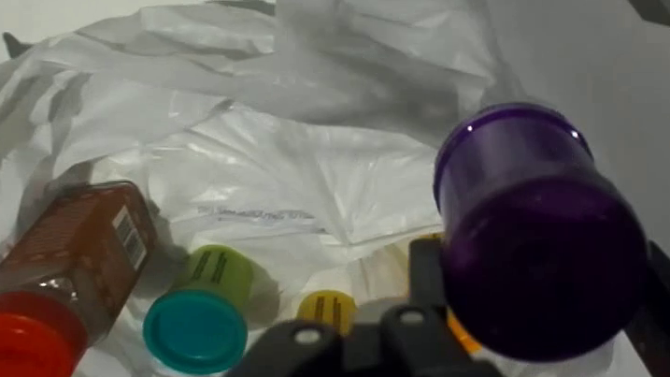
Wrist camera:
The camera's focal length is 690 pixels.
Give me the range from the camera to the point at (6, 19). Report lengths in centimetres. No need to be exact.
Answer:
Around 34 cm
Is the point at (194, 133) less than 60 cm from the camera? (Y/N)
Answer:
Y
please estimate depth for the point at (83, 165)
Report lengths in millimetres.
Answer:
Around 362 mm
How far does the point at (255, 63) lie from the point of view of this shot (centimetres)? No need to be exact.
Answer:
Around 26 cm
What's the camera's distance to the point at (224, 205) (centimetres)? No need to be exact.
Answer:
Around 37 cm
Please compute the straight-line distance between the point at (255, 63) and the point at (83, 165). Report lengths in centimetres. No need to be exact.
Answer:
Around 15 cm
